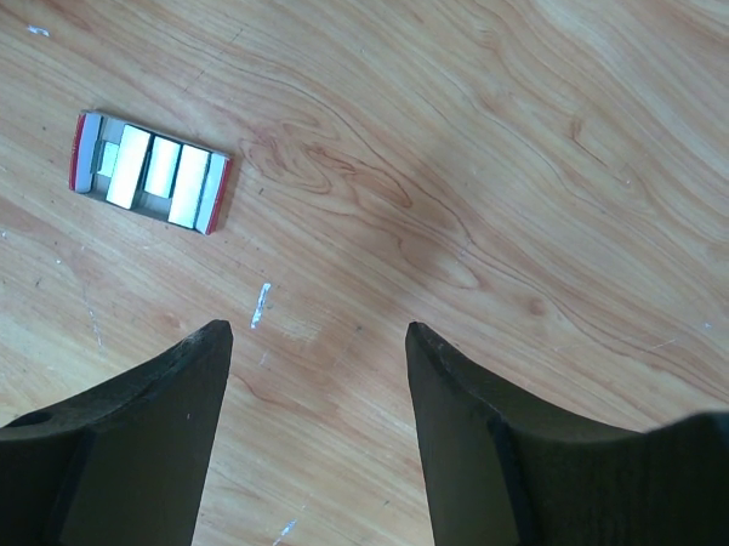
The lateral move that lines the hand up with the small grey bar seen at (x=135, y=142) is 84 millimeters left.
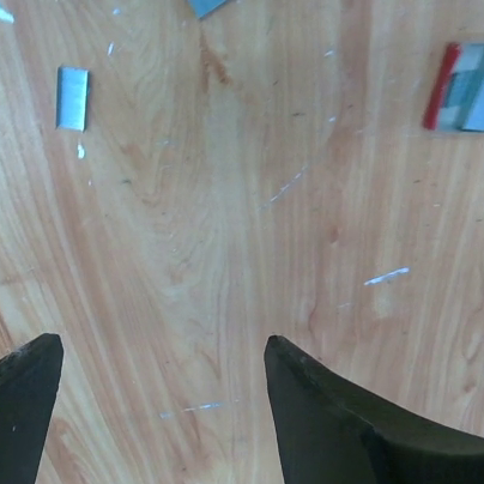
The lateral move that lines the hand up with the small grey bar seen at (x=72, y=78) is 41 millimeters left.
